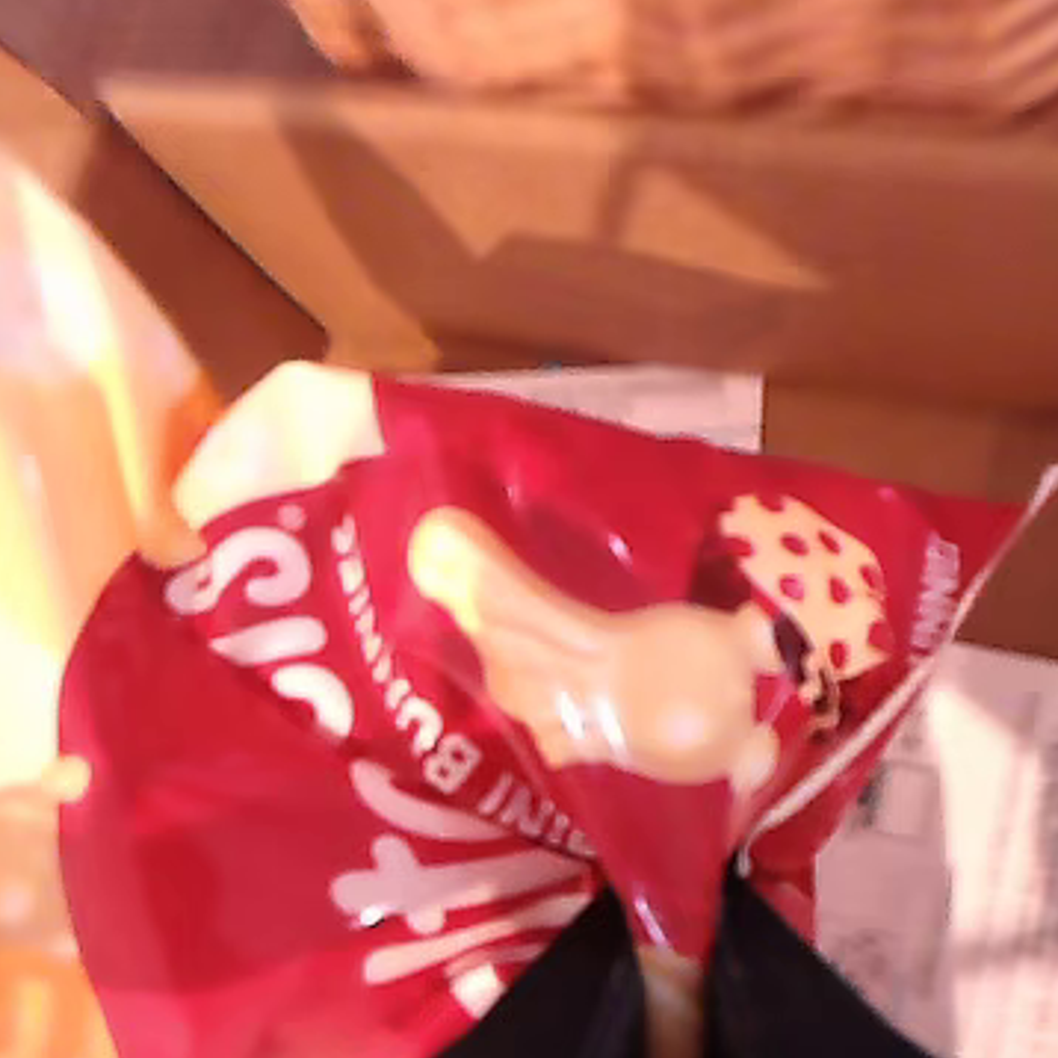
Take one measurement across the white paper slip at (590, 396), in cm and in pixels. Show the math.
Actual size ≈ 5.8 cm
Edges: (438, 380), (762, 414)
Size in the image = √((762 - 438)² + (414 - 380)²) = 326 px
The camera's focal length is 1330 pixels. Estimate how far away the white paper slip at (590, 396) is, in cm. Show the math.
Depth = focal length × actual size / size in the image = 1330 × 5.8 / 326 = 23.7 cm
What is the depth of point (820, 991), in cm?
10.3
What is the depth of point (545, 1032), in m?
0.096
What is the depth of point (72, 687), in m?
0.126
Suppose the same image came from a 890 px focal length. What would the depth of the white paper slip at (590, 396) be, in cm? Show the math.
Depth = focal length × actual size / size in the image = 890 × 5.8 / 326 = 15.8 cm
